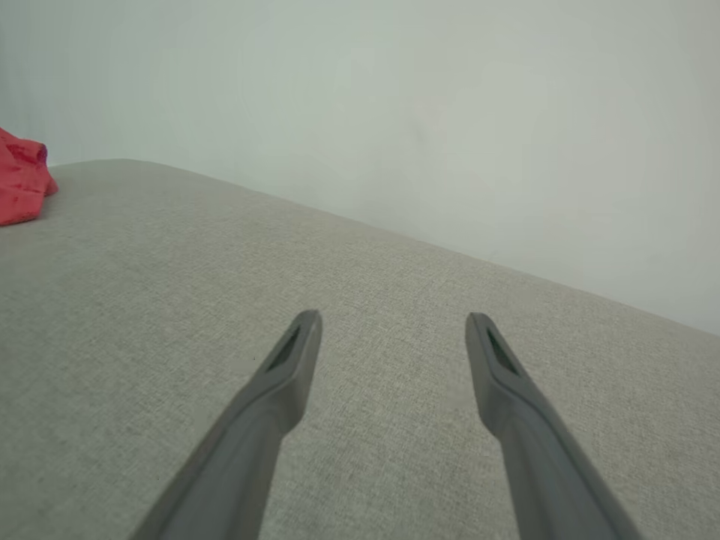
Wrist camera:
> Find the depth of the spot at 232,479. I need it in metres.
About 0.061 metres
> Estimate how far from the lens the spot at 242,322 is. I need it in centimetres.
About 23.7 centimetres
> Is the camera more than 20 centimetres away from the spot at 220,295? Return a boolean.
True
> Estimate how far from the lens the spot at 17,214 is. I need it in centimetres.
About 33.7 centimetres
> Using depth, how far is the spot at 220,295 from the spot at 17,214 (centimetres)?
About 22.2 centimetres
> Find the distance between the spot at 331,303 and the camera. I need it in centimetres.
About 25.9 centimetres
